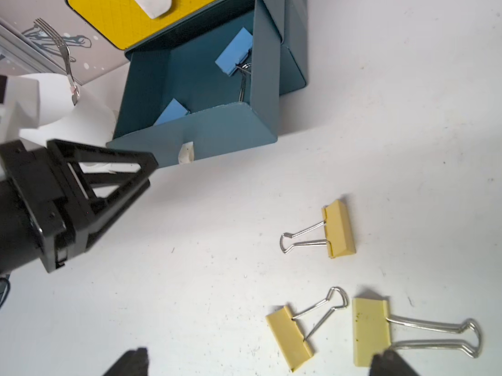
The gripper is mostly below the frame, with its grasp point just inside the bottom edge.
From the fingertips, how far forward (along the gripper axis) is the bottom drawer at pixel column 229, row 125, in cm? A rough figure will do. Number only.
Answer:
22
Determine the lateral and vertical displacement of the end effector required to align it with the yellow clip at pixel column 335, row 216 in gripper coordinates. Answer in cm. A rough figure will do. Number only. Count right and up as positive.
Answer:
[8, -8]
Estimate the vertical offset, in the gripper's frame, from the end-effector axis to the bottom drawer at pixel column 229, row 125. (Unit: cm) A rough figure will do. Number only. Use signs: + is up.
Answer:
1
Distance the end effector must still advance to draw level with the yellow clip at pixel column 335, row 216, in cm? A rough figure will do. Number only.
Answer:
21
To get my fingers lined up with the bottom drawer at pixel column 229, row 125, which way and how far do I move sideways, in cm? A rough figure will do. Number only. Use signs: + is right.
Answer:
-3
